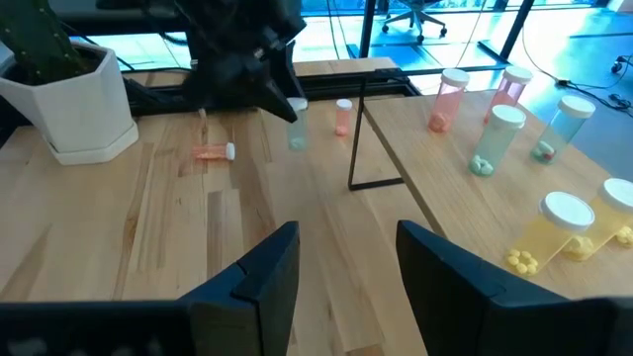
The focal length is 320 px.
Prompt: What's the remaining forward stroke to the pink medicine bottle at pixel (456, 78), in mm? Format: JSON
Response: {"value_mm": 223}

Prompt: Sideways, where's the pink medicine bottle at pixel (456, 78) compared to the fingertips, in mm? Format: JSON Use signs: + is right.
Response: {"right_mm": 116}

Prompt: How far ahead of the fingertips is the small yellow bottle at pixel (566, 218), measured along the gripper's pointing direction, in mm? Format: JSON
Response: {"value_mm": 66}

